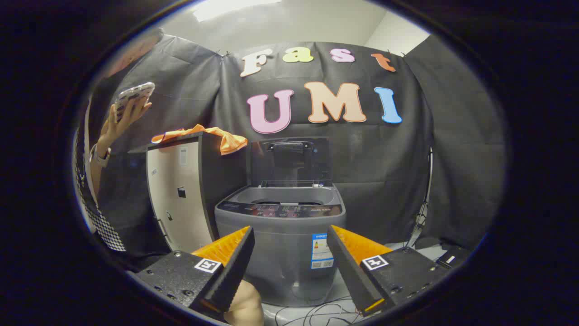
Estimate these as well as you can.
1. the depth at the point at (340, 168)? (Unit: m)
From the viewpoint of this photo, the point at (340, 168) is 0.763 meters away.
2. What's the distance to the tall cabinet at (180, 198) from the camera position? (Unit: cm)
The range from the camera to the tall cabinet at (180, 198) is 33.6 centimeters.
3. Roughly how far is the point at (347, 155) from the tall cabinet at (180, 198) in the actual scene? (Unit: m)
As the crow flies, the point at (347, 155) to the tall cabinet at (180, 198) is 0.769 meters.
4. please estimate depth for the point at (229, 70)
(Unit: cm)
From the viewpoint of this photo, the point at (229, 70) is 78.4 centimeters away.
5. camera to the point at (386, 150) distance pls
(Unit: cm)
The estimated depth of the point at (386, 150) from the camera is 71.8 centimeters.
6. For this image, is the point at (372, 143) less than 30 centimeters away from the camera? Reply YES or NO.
NO
